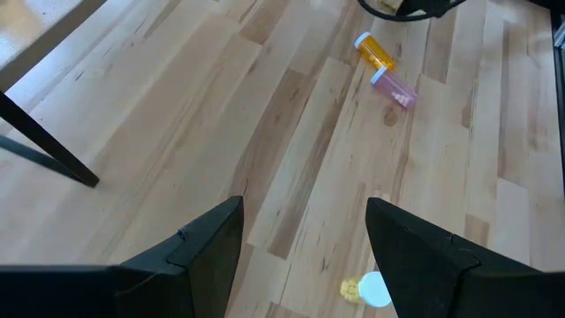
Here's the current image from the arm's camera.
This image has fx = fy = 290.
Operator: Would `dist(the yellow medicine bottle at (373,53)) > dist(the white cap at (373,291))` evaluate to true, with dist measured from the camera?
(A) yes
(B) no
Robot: (A)
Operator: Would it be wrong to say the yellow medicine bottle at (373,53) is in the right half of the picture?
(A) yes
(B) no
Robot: (B)
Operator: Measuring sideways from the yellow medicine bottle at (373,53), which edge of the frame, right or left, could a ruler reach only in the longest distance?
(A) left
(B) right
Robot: (A)
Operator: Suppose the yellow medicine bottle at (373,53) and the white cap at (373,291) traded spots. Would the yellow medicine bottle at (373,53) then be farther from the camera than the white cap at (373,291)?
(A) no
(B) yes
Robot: (A)
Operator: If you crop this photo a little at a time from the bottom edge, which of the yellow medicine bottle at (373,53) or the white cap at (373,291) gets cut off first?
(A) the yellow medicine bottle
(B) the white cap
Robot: (B)
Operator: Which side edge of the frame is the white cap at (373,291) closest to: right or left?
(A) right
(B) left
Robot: (A)
